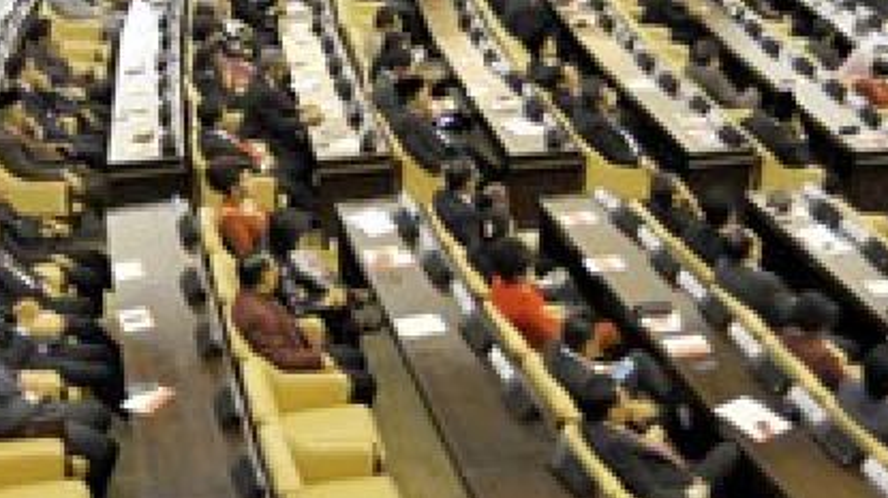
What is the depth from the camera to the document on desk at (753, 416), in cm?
555.9
